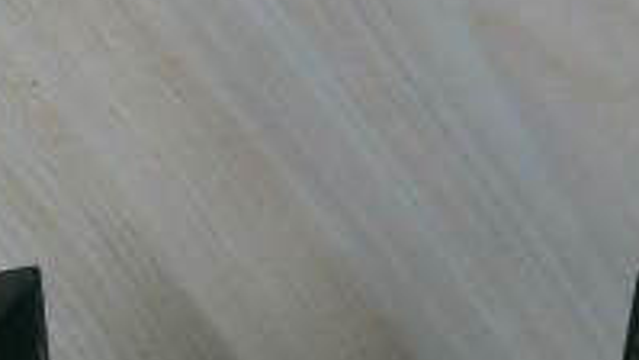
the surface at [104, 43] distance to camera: 0.13 metres
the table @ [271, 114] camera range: 0.14 metres
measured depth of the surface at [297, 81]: 0.14 metres
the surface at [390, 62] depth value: 0.14 metres
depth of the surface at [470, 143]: 0.14 metres
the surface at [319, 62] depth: 0.14 metres
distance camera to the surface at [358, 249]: 0.13 metres
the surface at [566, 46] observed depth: 0.15 metres
